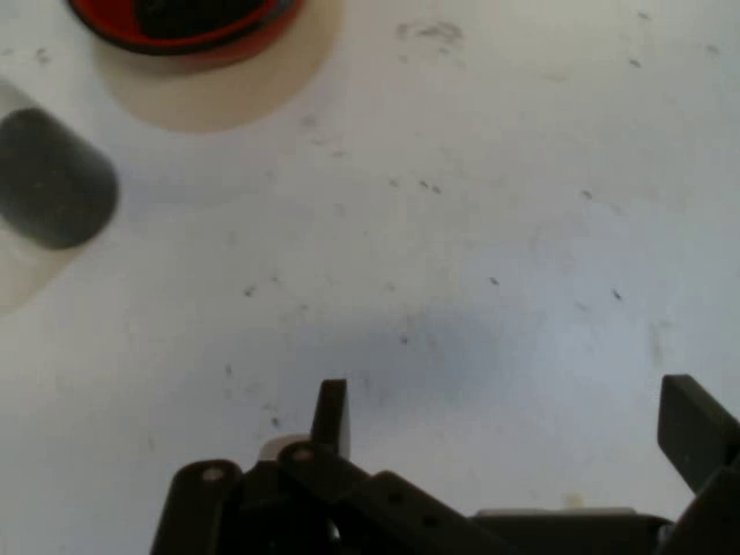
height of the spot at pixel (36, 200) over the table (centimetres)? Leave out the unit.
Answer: 5.1
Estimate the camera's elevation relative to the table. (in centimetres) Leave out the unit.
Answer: 33.6
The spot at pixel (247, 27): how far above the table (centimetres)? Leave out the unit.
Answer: 6.1
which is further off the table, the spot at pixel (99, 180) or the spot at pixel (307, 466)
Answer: spot at pixel (307, 466)
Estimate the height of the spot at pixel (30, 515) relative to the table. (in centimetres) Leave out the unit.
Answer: 0.0
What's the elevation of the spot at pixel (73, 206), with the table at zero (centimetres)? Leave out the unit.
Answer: 2.9
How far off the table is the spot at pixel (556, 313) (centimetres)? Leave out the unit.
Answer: 0.0
